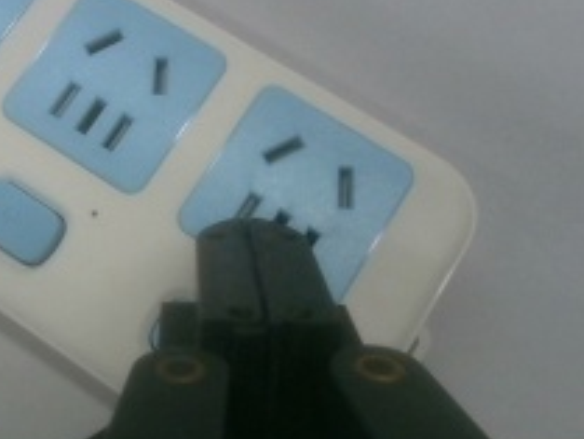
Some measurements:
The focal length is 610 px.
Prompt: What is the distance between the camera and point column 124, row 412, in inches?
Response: 2.4

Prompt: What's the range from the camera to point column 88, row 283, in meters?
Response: 0.106

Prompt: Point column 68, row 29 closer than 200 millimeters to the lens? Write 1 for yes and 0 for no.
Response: 1

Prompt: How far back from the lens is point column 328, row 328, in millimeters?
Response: 76

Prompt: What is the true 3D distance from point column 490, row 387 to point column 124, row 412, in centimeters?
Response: 10.4

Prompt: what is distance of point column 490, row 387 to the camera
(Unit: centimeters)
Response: 14.3

